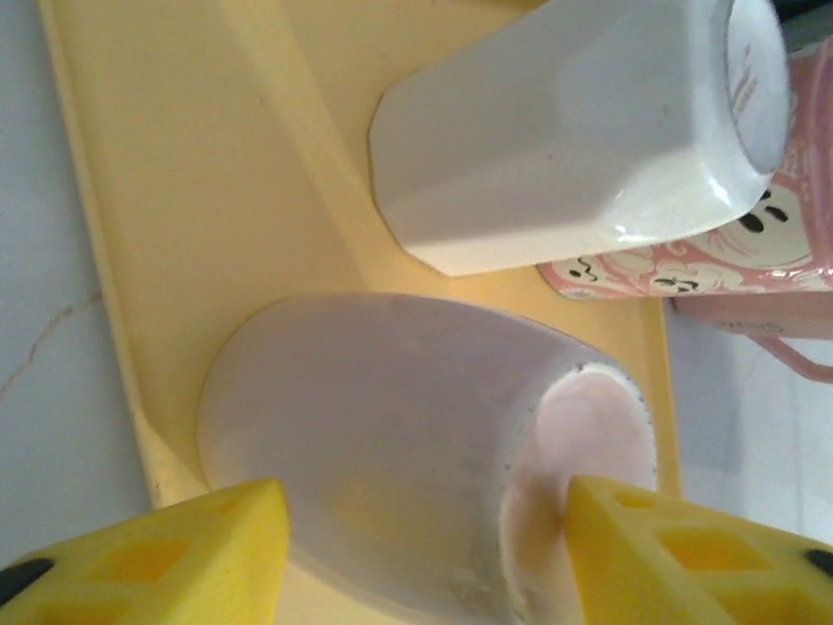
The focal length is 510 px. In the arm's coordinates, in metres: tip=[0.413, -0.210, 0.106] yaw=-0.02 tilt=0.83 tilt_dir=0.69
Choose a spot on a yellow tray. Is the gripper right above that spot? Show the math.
Yellow tray: pixel (218, 116)
Where the gripper would land: (425, 502)
Offset right in the image ≈ -0.014 m
Offset up in the image ≈ 0.097 m
Image right, in the arm's axes = (cos(yaw), sin(yaw)) = (cos(-0.02), sin(-0.02)) = (1.000, -0.020)
Image up, in the arm's axes = (-sin(yaw), cos(yaw)) = (0.020, 1.000)
Move = offset right × image right + offset up × image up = -0.014 × (1.000, -0.020) + 0.097 × (0.020, 1.000) = (-0.012, 0.097) m
Target = tip + move = (0.413, -0.210) + (-0.012, 0.097) = (0.401, -0.113) m
Distance to move = √((-0.012)² + 0.097²) = 0.098 m
Lined up (within 0.02 m)? 0.098 ≥ 0.02, so no
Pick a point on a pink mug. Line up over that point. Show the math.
Pink mug: pixel (771, 318)
Where the gripper would land: (425, 502)
Offset right in the image ≈ 0.268 m
Offset up in the image ≈ 0.039 m
Image right, in the arm's axes = (cos(yaw), sin(yaw)) = (cos(-0.02), sin(-0.02)) = (1.000, -0.020)
Image up, in the arm's axes = (-sin(yaw), cos(yaw)) = (0.020, 1.000)
Move = offset right × image right + offset up × image up = 0.268 × (1.000, -0.020) + 0.039 × (0.020, 1.000) = (0.269, 0.034) m
Target = tip + move = (0.413, -0.210) + (0.269, 0.034) = (0.682, -0.176) m
Distance to move = √(0.269² + 0.034²) = 0.271 m
Lined up before the move (within 0.02 m)? 0.271 ≥ 0.02, so no
